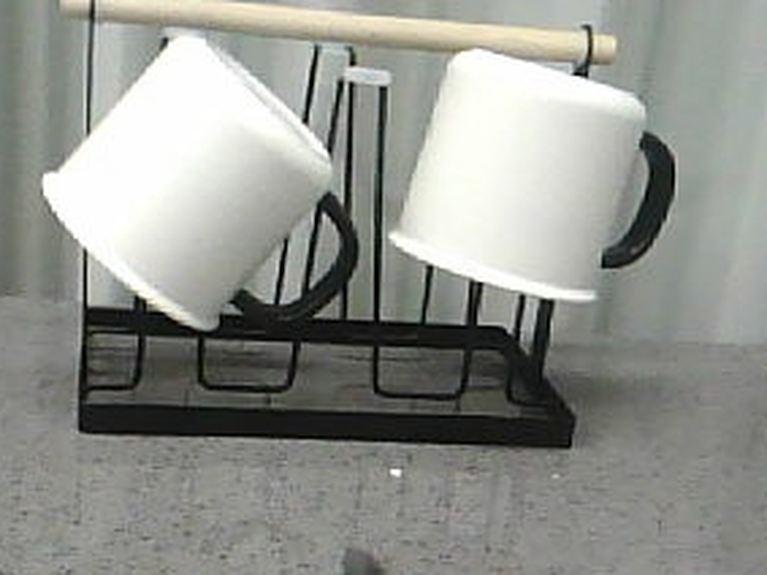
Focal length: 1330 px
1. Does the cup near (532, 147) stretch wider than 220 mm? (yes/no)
No
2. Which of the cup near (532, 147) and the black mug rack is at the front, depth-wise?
cup
